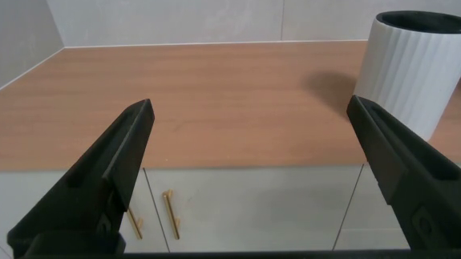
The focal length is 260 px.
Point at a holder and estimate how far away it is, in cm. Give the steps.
Location: (418, 66)
Edges: (369, 39), (457, 84)
Size in the image = √((457 − 369)² + (84 − 39)²) = 99 px
Physical size ≈ 15.5 cm
Distance = focal length × physical size / size in the image = 260 × 15.5 / 99 = 40.7 cm
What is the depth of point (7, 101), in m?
0.622
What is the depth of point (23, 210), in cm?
52.7
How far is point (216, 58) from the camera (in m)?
0.824
